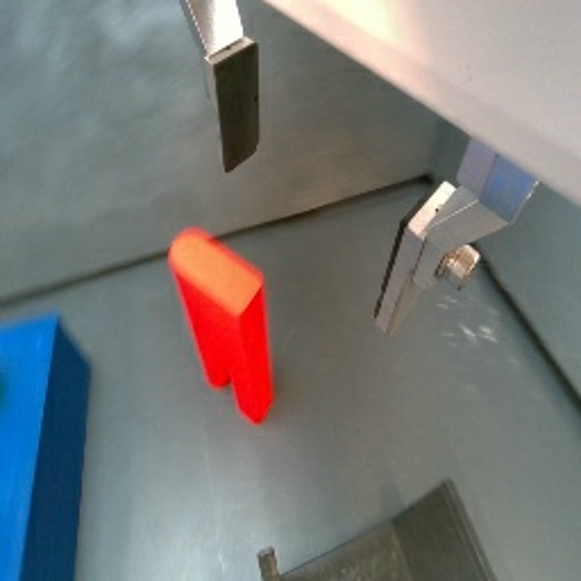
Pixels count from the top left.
**What's the length of the vector from the red peg at (225, 325) to pixel (141, 346)?
A) 26cm B) 13cm C) 6cm D) 54cm**
B

**At what distance from the camera does the red peg at (225, 325) appear?
A) 2cm B) 9cm C) 18cm D) 5cm**
C

**Compute the depth of pixel (60, 470) in camera coordinates.
A) 32cm B) 21cm**
B

**Could you tell me how far apart pixel (352, 532) and pixel (60, 470) really are?
A) 8cm B) 4cm C) 2cm D) 18cm**
D

